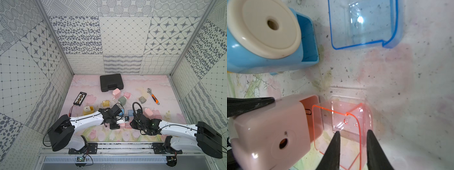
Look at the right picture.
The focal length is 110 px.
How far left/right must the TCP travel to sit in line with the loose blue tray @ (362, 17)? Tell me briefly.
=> It comes to 1.0 centimetres to the right.
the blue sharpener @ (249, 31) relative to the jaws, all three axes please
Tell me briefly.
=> Should be 7.0 centimetres to the left, 8.0 centimetres up and 1.4 centimetres forward.
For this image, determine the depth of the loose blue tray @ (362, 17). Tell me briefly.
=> The camera is 10.9 centimetres from the loose blue tray @ (362, 17).
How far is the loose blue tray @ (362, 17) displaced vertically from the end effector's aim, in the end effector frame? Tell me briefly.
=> 8.8 centimetres up.
